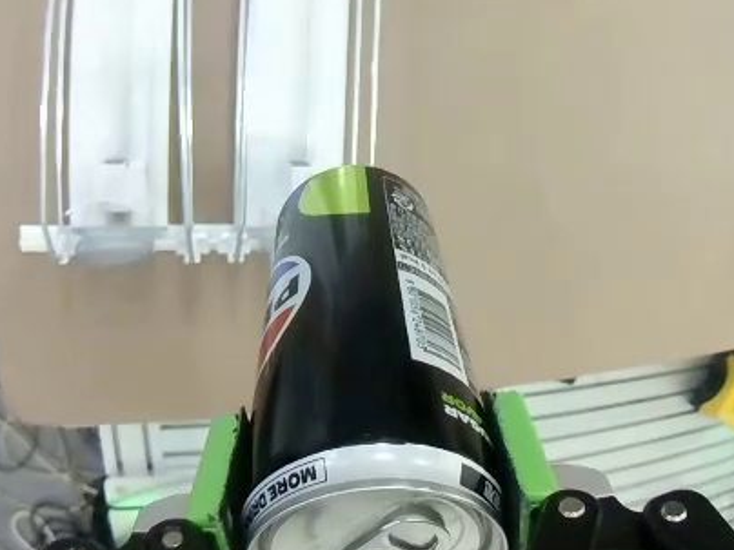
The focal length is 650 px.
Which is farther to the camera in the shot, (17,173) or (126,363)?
(126,363)

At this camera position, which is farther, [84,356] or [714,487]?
[714,487]

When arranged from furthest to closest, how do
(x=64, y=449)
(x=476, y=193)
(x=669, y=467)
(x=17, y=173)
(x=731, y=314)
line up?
(x=64, y=449), (x=669, y=467), (x=731, y=314), (x=476, y=193), (x=17, y=173)

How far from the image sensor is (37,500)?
136.2 cm

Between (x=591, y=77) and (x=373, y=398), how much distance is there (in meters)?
0.426

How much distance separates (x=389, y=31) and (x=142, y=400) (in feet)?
1.022

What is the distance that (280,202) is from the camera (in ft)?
1.402

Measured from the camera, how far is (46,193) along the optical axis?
0.395m

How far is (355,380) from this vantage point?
5.05 inches

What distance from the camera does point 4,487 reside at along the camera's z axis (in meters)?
1.336

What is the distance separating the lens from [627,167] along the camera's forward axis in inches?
19.60

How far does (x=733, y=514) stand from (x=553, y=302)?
61.7cm

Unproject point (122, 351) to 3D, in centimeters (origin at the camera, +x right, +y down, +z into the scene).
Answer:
(-17.0, 5.4, 43.4)

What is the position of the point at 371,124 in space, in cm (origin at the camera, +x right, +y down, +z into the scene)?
(0.3, -10.3, 43.8)

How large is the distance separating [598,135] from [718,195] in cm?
14.6

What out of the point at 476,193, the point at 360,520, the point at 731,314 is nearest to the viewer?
the point at 360,520

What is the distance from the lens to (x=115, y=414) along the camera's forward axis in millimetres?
443

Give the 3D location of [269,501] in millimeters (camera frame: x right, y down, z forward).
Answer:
(-18, 41, 114)

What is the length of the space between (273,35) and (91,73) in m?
0.120

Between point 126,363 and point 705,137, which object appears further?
point 705,137

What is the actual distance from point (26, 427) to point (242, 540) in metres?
1.449

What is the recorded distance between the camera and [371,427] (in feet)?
0.388

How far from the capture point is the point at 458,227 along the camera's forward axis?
47.3 centimetres
